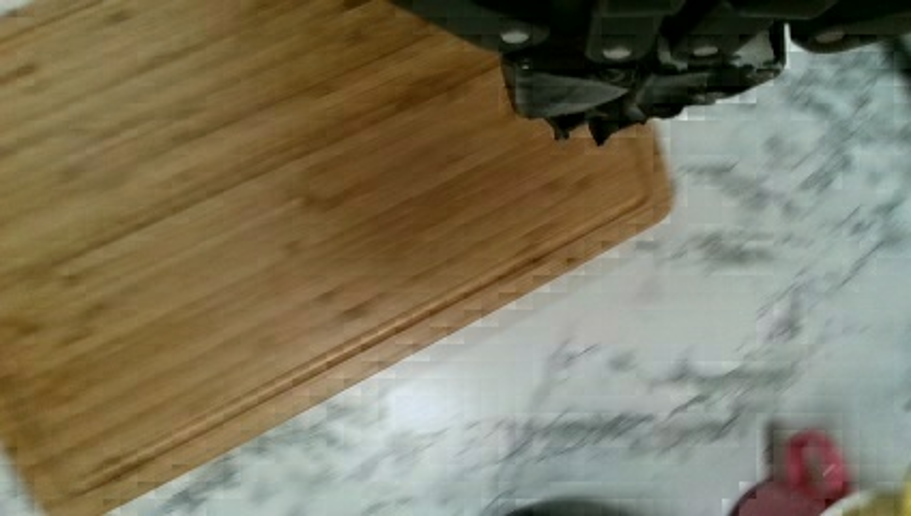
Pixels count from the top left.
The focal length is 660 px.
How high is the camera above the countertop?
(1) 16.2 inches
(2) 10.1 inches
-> 1
